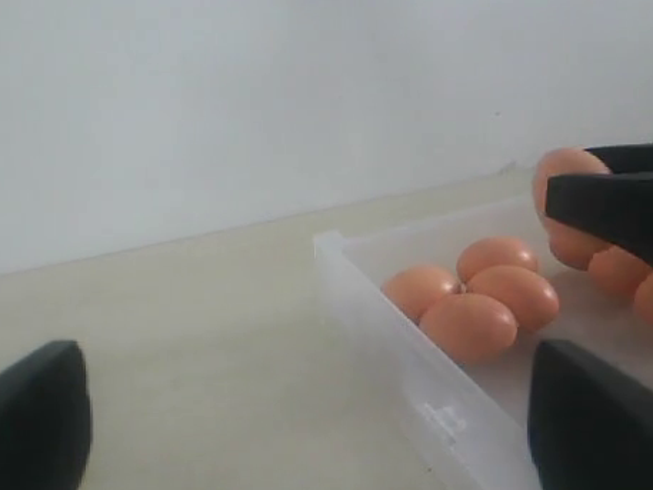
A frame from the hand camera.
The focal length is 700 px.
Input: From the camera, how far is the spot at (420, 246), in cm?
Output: 46.5 cm.
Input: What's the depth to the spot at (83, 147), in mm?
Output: I'd say 579 mm.
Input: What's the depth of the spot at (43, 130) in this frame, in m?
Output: Estimated at 0.563 m.
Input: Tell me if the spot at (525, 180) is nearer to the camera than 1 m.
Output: yes
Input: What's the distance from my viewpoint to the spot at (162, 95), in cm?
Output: Its depth is about 57.8 cm.
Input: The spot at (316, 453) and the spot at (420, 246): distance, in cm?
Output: It's about 15.4 cm.
